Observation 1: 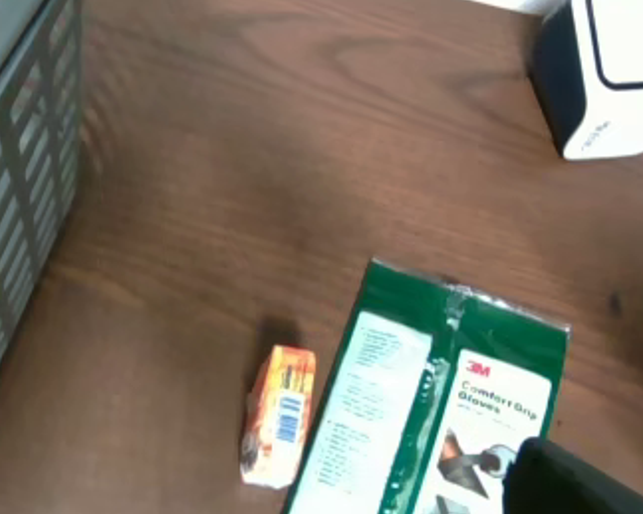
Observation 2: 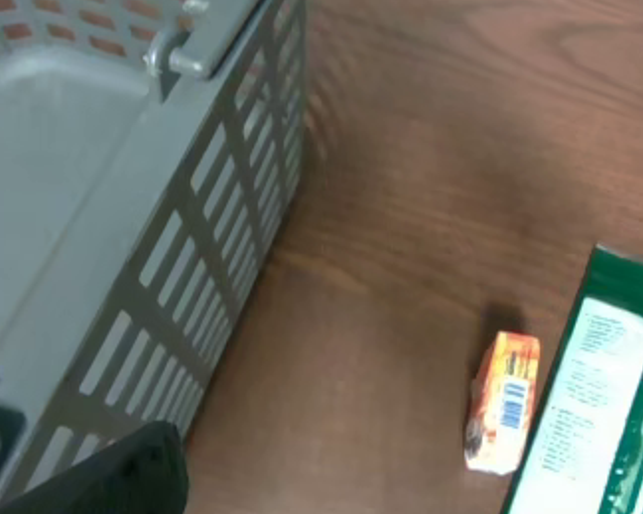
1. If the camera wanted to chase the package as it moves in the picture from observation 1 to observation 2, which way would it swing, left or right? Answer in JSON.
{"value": "right"}
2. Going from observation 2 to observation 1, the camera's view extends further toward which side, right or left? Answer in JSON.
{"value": "right"}
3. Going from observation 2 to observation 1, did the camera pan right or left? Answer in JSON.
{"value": "right"}
